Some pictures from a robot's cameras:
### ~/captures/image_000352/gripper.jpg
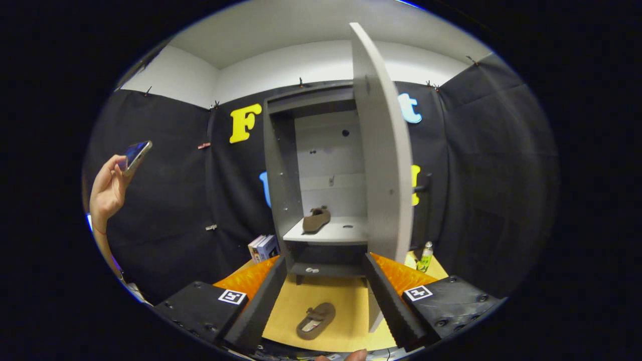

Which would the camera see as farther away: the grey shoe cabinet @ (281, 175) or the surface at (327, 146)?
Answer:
I think the surface at (327, 146).
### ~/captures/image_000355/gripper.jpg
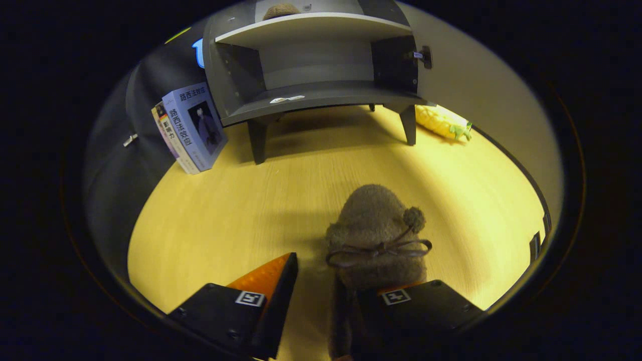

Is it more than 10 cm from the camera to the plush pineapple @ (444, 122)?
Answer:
yes
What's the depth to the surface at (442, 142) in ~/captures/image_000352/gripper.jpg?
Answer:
The camera is 87.7 cm from the surface at (442, 142) in ~/captures/image_000352/gripper.jpg.
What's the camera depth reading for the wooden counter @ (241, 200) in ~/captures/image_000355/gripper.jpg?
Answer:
Around 25.9 cm.
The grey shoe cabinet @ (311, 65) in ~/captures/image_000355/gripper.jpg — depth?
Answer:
I'd estimate 36.3 cm.
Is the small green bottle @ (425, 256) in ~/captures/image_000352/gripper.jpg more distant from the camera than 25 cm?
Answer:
yes
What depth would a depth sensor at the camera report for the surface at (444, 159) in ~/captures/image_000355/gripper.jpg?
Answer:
About 28.5 cm from the camera.
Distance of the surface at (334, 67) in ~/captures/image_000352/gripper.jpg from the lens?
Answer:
I'd say 94.1 cm.
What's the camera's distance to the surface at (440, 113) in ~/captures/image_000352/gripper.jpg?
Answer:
84.6 cm, roughly.
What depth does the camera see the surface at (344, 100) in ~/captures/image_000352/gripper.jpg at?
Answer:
Estimated at 48.4 cm.
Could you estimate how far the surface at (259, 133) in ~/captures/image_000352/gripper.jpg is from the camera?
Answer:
The depth is 100.1 cm.
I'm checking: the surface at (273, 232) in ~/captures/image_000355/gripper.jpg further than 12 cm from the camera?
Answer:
yes
